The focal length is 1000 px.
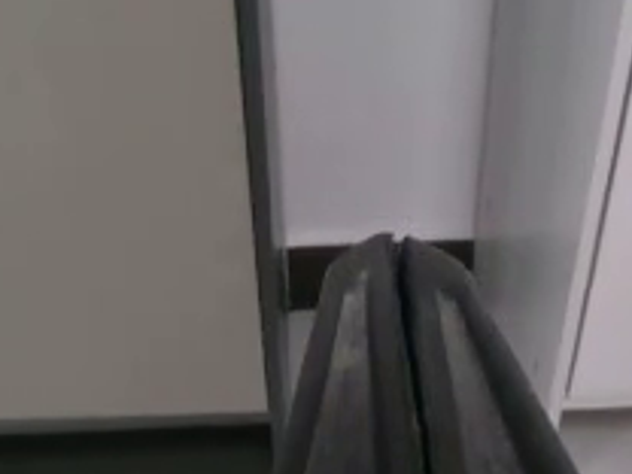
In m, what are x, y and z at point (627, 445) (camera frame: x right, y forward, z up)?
(0.243, 0.761, -0.163)

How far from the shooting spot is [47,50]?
0.518 m

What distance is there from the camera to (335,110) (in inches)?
34.57

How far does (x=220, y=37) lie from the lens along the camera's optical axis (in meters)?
0.518

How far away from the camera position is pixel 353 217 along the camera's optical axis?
37.10 inches

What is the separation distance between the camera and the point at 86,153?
1.820 feet

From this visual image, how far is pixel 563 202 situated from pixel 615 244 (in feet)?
0.147

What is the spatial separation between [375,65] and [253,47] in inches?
13.61

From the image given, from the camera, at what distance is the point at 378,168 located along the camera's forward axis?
913mm

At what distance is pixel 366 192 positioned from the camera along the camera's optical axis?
3.043ft

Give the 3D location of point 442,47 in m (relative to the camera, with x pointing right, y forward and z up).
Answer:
(0.106, 0.847, 0.158)

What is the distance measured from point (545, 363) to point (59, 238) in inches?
13.42

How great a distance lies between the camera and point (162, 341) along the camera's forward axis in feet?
2.102

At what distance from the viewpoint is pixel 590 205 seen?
0.591 m

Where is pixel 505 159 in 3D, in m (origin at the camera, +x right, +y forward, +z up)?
(0.152, 0.800, 0.060)
